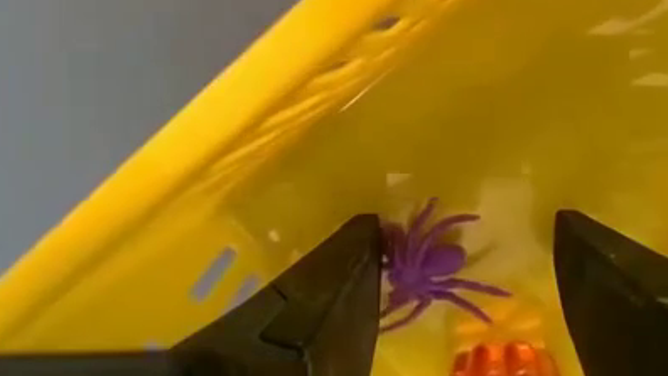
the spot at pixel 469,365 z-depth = 114 mm
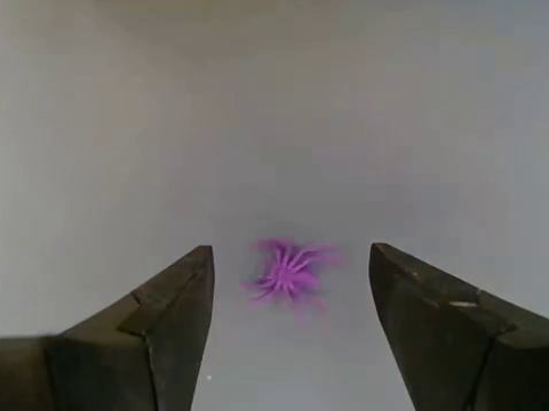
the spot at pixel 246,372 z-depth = 133 mm
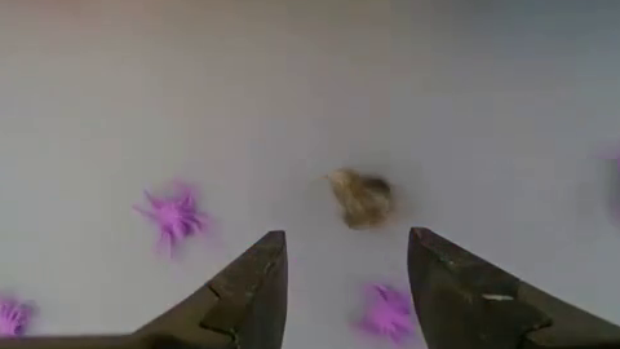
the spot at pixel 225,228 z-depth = 174 mm
